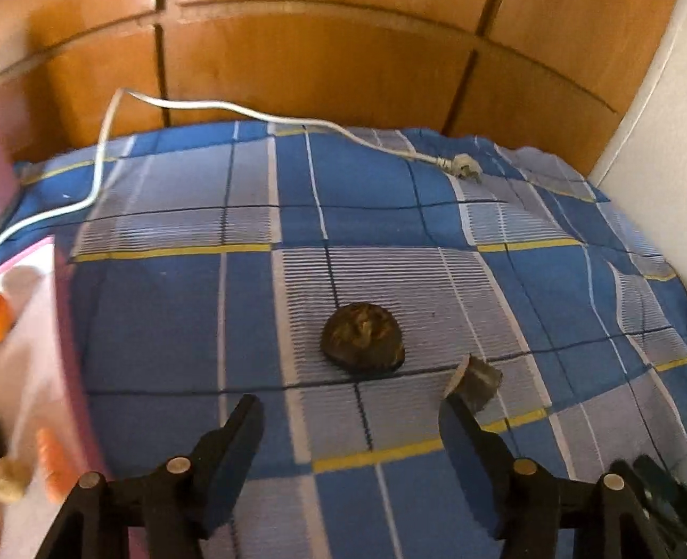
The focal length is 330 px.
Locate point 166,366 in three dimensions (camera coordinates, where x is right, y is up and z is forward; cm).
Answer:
(-10.5, -4.9, 16.8)

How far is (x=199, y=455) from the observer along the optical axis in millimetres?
66

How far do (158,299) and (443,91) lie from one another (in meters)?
0.43

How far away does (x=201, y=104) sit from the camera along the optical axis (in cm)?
29.3

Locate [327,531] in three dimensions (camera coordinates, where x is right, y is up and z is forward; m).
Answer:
(-0.009, -0.122, 0.126)

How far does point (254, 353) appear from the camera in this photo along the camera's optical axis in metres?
0.19

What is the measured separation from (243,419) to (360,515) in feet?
0.33

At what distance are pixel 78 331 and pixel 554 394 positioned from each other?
341mm

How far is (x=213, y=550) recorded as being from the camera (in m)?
0.11

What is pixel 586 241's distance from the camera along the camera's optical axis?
0.34 meters

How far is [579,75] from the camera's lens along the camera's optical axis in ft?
1.15

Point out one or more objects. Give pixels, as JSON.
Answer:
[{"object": "pink tray", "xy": [63, 317]}, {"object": "carrot", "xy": [53, 461]}]

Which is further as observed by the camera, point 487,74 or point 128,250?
point 487,74

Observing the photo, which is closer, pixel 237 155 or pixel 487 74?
pixel 237 155

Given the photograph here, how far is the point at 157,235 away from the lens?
229 mm

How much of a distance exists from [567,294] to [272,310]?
274mm

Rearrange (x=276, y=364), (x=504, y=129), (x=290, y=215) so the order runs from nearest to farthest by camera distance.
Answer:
1. (x=276, y=364)
2. (x=290, y=215)
3. (x=504, y=129)

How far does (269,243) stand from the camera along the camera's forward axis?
0.24 metres
